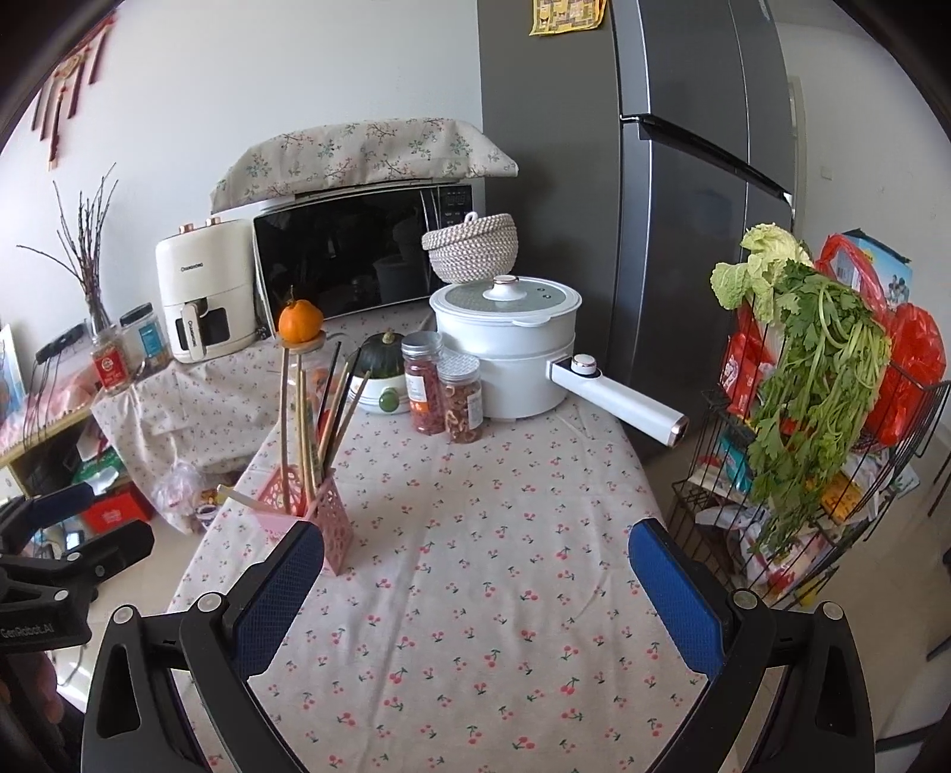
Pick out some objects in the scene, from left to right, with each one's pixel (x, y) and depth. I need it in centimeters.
1. white air fryer: [205, 273], 54.9 cm
2. small orange pumpkin: [300, 321], 54.0 cm
3. pink plastic basket: [327, 512], 34.5 cm
4. black microwave oven: [342, 251], 62.5 cm
5. dark green pumpkin: [381, 356], 58.1 cm
6. glass jar: [421, 351], 48.6 cm
7. glass jar: [458, 373], 47.7 cm
8. white woven basket: [476, 248], 55.0 cm
9. white electric pot: [520, 330], 47.6 cm
10. red plastic bag: [742, 373], 37.9 cm
11. green leafy vegetable: [771, 247], 25.5 cm

